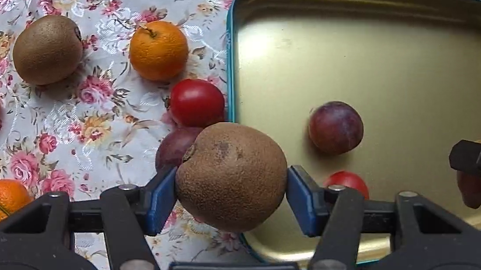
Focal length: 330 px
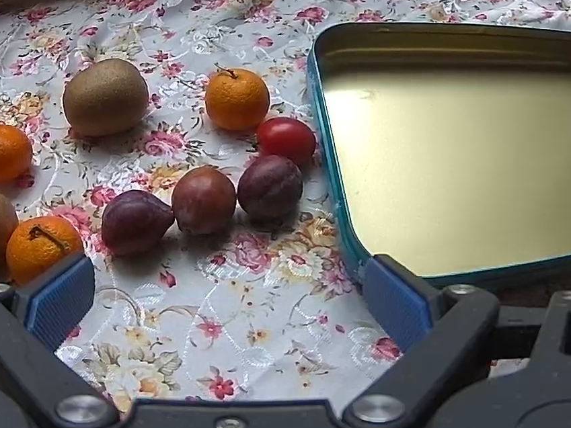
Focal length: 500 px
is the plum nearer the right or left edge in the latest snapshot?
Left
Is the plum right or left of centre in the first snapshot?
Right
